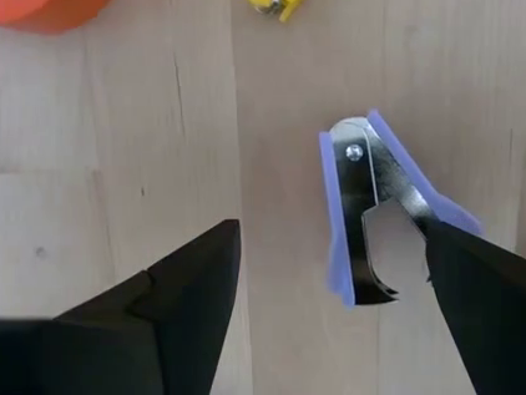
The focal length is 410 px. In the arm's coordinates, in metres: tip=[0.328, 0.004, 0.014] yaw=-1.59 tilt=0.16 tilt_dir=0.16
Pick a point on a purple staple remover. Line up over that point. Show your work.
Purple staple remover: pixel (372, 171)
Spot straight below the gripper: (335, 223)
Offset right in the image ≈ 0.011 m
Offset up in the image ≈ 0.015 m
Image right, in the arm's axes = (cos(yaw), sin(yaw)) = (cos(-1.59), sin(-1.59)) = (-0.019, -1.000)
Image up, in the arm's axes = (-sin(yaw), cos(yaw)) = (1.000, -0.019)
Move = offset right · image right + offset up · image up = 0.011 · (-0.019, -1.000) + 0.015 · (1.000, -0.019) = (0.015, -0.011) m
New position = tip + move = (0.328, 0.004) + (0.015, -0.011) = (0.343, -0.007) m
Length of the move = √(0.015² + (-0.011)²) = 0.019 m
Lined up before moving (within 0.02 m)? 0.019 < 0.02, so yes
